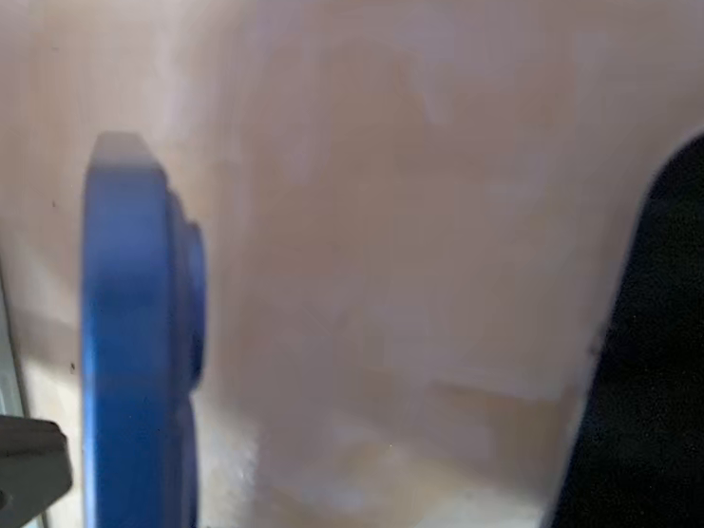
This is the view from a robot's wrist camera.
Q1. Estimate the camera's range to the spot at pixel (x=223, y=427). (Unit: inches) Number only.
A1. 5.6

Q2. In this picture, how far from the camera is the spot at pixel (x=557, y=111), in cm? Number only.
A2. 10.7

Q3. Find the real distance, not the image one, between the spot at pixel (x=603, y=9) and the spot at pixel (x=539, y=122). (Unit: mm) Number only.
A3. 15

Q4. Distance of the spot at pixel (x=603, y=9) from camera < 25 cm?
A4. yes

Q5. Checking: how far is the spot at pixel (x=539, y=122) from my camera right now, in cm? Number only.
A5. 10.8

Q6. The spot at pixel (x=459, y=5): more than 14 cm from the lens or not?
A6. no

